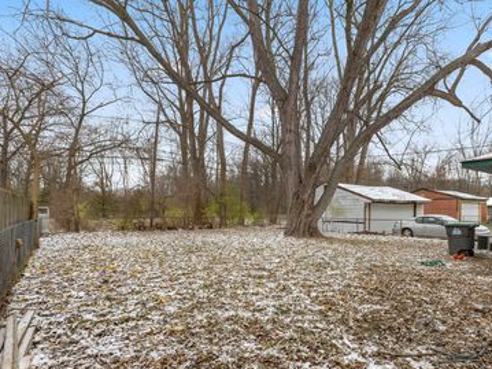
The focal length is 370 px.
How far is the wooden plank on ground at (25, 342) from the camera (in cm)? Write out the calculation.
Endpoints: (31, 327), (19, 358)
True size ≈ 28.1 cm
Apparent size = sqrt((31 - 19)^2 + (358 - 327)^2) = 33 px
Distance from the camera = focal length * true size / apparent size = 370 * 28.1 / 33 = 315.1 cm
